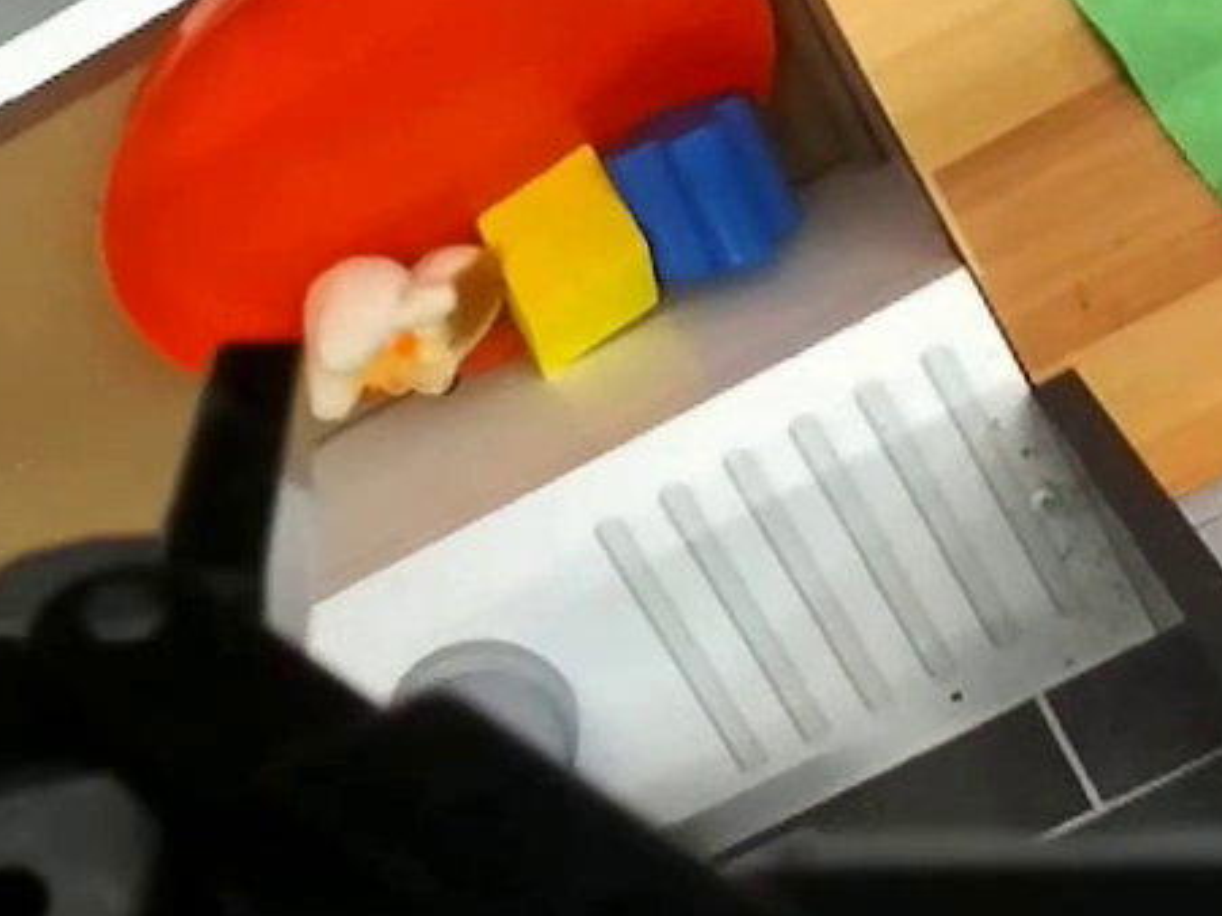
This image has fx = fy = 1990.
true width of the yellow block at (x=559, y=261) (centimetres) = 4.1
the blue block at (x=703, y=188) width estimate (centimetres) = 4.1
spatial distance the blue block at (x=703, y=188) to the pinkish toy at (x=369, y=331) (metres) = 0.097
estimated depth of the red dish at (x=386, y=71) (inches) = 20.4
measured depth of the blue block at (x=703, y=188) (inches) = 20.8
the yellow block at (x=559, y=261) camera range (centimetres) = 54.9
